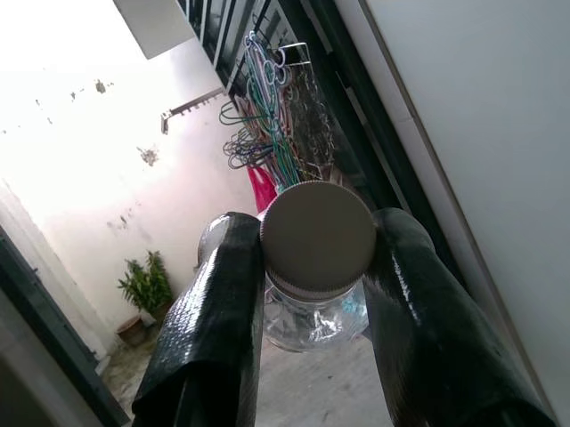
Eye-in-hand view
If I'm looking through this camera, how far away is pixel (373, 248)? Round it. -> ~8 cm
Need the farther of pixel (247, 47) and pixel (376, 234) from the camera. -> Pixel (247, 47)
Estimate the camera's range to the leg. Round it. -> No leg in view, so I can't say.
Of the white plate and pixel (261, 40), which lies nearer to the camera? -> I can't find the white plate in this picture.
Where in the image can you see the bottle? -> (314, 294)
